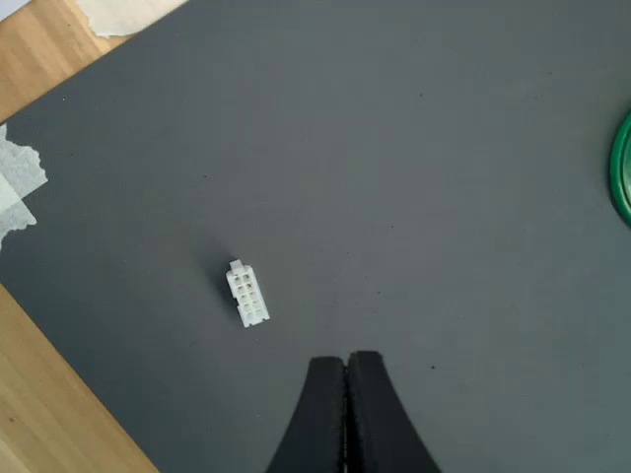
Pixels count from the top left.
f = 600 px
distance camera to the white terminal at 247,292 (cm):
26.6
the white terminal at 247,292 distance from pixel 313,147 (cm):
7.7
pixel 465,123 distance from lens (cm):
30.1
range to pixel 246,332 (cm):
28.8
